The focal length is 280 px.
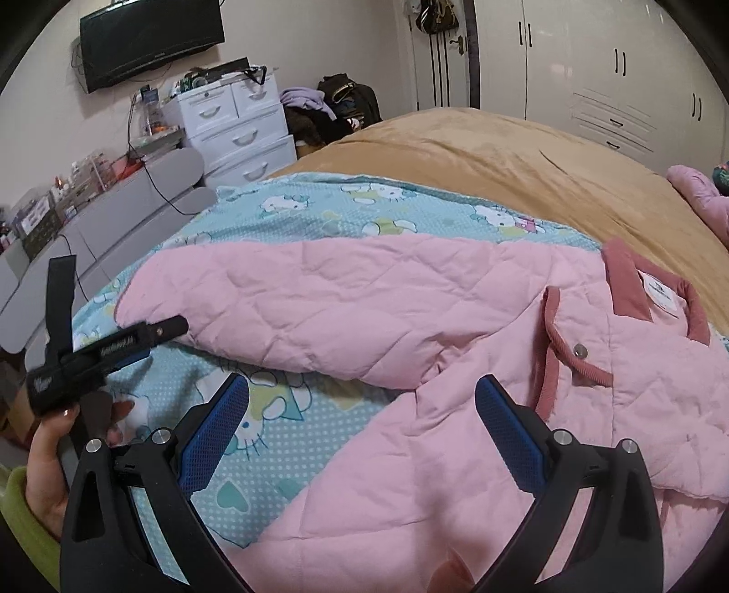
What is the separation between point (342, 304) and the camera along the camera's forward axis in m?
0.250

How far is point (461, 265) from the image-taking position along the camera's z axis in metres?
0.270

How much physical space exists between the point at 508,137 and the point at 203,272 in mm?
1013

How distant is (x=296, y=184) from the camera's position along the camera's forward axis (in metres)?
0.518

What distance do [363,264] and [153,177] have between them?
1029mm

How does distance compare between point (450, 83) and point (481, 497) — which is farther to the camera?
point (450, 83)

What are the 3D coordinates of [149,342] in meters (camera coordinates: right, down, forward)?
(-0.161, 0.032, 0.166)

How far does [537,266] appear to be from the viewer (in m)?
0.266

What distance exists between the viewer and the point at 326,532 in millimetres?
128

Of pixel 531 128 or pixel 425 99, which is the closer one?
pixel 531 128

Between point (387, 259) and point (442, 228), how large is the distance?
140 millimetres

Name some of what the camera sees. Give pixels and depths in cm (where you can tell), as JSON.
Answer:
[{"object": "tan bedspread", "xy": [501, 154], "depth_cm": 61.2}, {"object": "dark pink collar", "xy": [638, 287]}, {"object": "wall television", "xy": [151, 41]}]

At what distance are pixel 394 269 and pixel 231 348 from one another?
17.6 centimetres

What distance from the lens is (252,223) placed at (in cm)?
42.3

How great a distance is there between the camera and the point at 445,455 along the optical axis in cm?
16.1

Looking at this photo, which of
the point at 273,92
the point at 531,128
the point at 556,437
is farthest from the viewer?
the point at 273,92

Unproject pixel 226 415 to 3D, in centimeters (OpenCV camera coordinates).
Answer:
(-5.0, 4.3, 8.8)

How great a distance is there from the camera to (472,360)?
200mm
